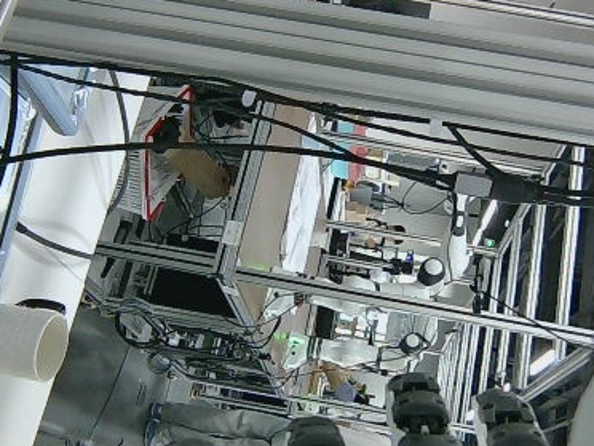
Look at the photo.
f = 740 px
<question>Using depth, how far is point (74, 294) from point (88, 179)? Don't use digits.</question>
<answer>seventeen centimetres</answer>
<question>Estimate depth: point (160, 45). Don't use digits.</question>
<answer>fifty centimetres</answer>
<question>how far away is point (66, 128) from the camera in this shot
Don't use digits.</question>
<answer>eighty-five centimetres</answer>
